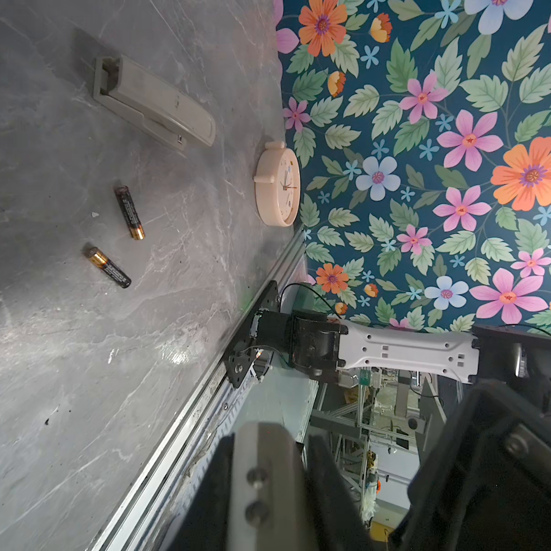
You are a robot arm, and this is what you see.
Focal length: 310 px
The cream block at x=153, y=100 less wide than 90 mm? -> yes
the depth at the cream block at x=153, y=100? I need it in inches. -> It's 9.4 in away.
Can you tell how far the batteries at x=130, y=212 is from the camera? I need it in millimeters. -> Its depth is about 266 mm.
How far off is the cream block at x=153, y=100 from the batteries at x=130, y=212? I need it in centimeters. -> Straight line: 8.7 cm.
